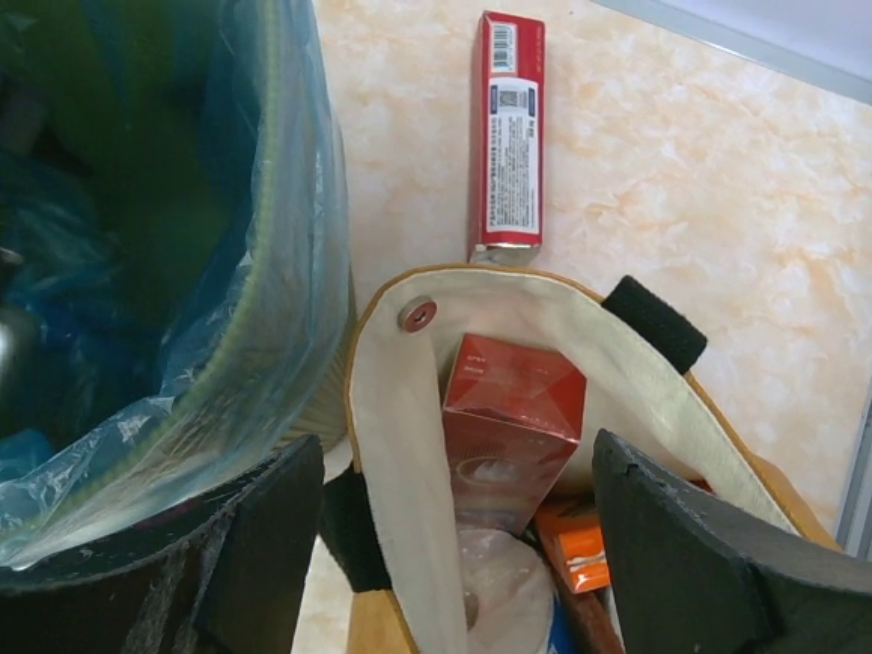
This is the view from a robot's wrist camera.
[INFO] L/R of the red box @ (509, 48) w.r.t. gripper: Right
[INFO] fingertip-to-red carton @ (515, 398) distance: 9.0 centimeters
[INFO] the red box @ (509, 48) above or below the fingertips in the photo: Above
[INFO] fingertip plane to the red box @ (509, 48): 37.2 centimeters
